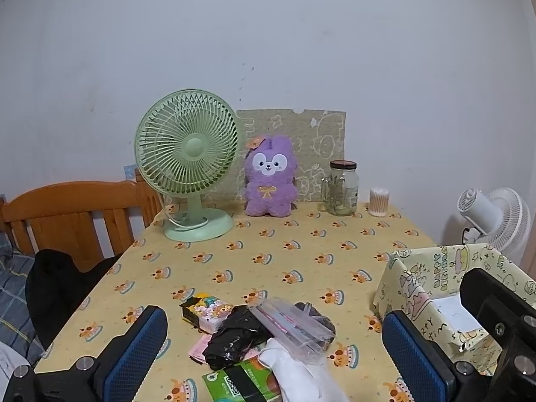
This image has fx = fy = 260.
If you tore the picture into two strips with a vertical tear separating the green desk fan from the purple plush toy, which strip would the green desk fan be on, the left or right strip?
A: right B: left
=> B: left
Looking from the camera, on which side of the green desk fan would you fail to find the purple plush toy, left or right?
A: left B: right
=> A: left
Would it be incorrect to say the purple plush toy sits farther from the lens than the green desk fan?
A: no B: yes
=> A: no
Which direction, left or right, would a camera pan that heads toward the wooden headboard near (57, 213)?
A: left B: right
=> A: left
